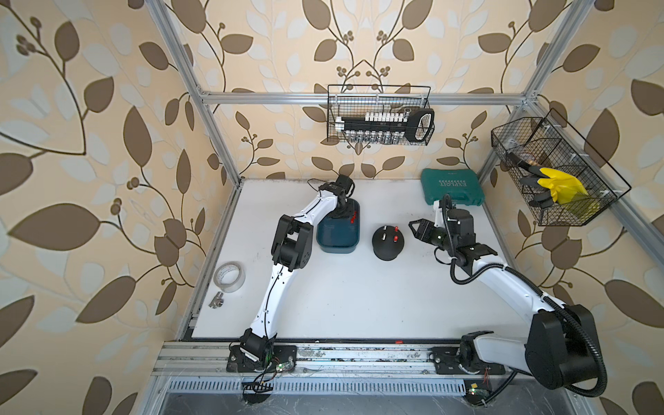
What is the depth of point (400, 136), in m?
0.889
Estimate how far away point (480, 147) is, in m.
1.123
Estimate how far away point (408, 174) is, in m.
1.240
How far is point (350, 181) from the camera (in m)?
0.924
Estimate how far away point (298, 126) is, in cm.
104.2
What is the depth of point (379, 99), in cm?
92.1
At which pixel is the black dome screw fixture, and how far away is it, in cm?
(382, 254), 94.0 cm
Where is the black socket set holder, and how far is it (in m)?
(418, 124), 0.853 m
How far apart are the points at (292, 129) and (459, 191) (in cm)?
76.7
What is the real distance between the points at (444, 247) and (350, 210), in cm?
38.2
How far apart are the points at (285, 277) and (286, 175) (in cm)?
68.8
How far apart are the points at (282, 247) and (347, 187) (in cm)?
34.9
